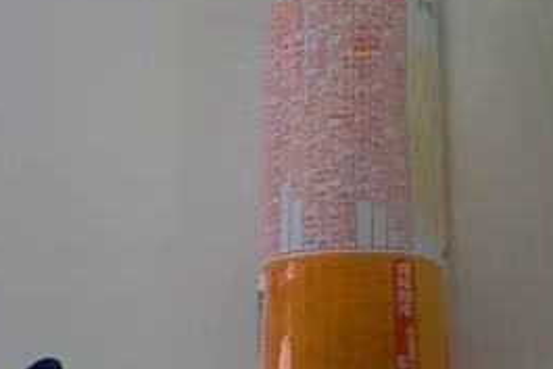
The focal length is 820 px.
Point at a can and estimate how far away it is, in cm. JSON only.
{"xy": [351, 286], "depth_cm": 20.4}
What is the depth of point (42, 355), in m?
0.29
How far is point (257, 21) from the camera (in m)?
0.30
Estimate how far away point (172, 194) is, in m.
0.29
